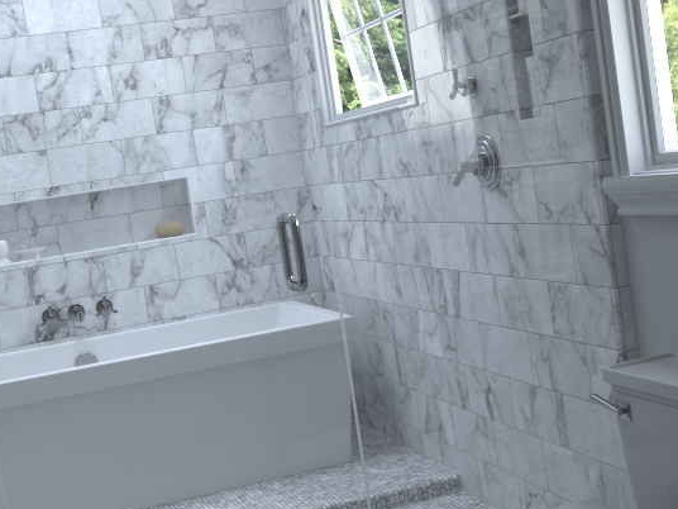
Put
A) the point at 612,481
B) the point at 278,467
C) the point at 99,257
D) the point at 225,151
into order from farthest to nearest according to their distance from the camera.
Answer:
the point at 225,151
the point at 99,257
the point at 278,467
the point at 612,481

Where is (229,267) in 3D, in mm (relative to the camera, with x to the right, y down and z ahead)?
(-649, 78, 6620)

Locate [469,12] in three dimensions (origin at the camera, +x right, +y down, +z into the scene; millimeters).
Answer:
(716, -1329, 6177)

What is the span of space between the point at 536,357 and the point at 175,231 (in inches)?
91.0

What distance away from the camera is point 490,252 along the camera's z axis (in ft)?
18.7

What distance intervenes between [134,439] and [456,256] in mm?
1877

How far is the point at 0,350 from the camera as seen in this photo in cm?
617

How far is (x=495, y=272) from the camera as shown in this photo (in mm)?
5669

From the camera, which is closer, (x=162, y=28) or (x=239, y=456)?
(x=239, y=456)

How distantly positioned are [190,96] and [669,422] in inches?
199

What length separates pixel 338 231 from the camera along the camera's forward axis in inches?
263

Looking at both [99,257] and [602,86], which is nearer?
[602,86]

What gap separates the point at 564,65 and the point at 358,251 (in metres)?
1.55

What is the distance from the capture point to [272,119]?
7.06 m

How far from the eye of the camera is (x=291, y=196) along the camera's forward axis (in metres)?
6.92

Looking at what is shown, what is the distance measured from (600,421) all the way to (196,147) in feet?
9.65

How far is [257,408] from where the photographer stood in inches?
224

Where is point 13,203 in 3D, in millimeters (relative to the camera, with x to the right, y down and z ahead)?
(-1894, -298, 6440)

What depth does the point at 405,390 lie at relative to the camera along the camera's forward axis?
20.0ft

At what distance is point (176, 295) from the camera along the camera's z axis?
254 inches

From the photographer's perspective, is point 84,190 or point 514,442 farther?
point 84,190

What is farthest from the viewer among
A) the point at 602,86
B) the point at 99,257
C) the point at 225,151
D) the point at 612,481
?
the point at 225,151

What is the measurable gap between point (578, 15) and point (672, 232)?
0.59 m
